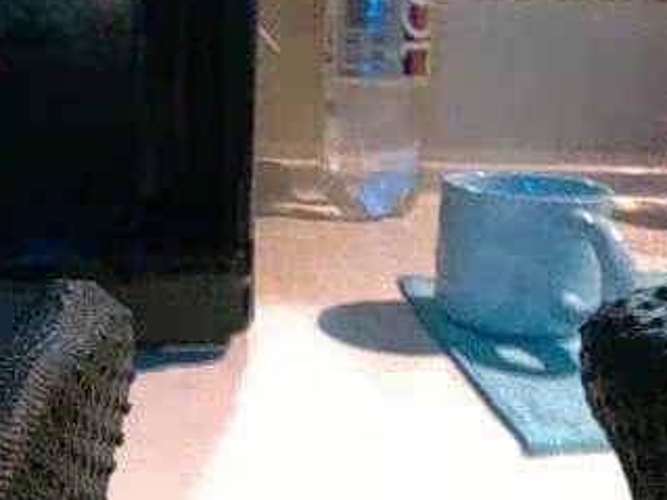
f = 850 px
Find the depth of pixel (394, 281).
That's 18.5 inches.
Camera-to-pixel (481, 243) range?
Roughly 15.0 inches.
Guess how far pixel (193, 331) is from the lens.
It's 14.0 inches away.
Is pixel (182, 394) nearer to the camera than pixel (373, 132), or the other way round?
That's pixel (182, 394).
In this image, which is closer: pixel (555, 344) or pixel (174, 398)?
Pixel (174, 398) is in front.
How distant is pixel (394, 281) from pixel (373, 132)?
Estimated: 6.2 inches.
